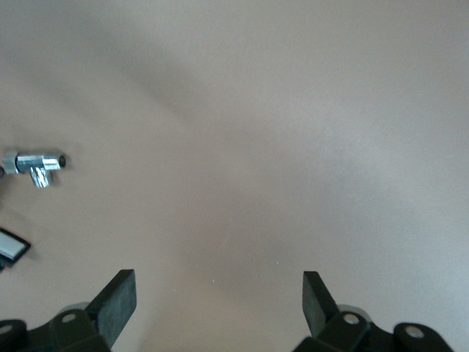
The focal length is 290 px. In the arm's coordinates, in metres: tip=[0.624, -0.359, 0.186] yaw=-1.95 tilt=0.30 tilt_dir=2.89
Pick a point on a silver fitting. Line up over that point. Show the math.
Silver fitting: at (33, 163)
Spot straight below the gripper: (220, 171)
Error right in the image: about -0.206 m
Error up in the image: about 0.023 m
Image right, in the arm's axes = (cos(yaw), sin(yaw)) = (cos(-1.95), sin(-1.95)) = (-0.370, -0.929)
Image up, in the arm's axes = (-sin(yaw), cos(yaw)) = (0.929, -0.370)
Move = error right * image right + error up * image up = -0.206 * (-0.370, -0.929) + 0.023 * (0.929, -0.370) = (0.098, 0.183) m
New position = tip + move = (0.624, -0.359) + (0.098, 0.183) = (0.722, -0.176) m
Length of the move = sqrt(0.098^2 + 0.183^2) = 0.208 m
Lined up already (within 0.02 m)? 0.208 >= 0.02, so no
